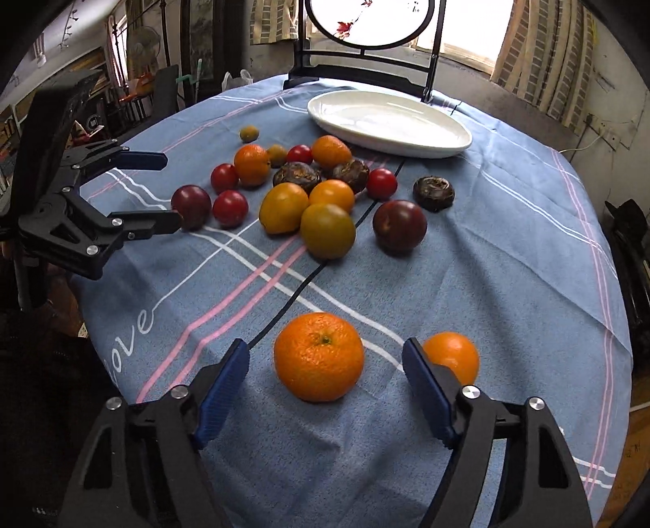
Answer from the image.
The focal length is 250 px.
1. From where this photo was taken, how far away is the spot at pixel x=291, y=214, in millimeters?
176 millimeters
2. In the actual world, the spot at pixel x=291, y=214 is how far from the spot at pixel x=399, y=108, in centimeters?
37.4 centimeters
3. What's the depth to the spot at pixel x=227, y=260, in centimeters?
17.3 centimeters
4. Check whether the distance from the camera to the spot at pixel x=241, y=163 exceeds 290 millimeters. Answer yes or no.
No
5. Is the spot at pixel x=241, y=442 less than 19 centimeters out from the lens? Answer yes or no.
Yes
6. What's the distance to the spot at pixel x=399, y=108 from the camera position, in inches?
14.8 inches
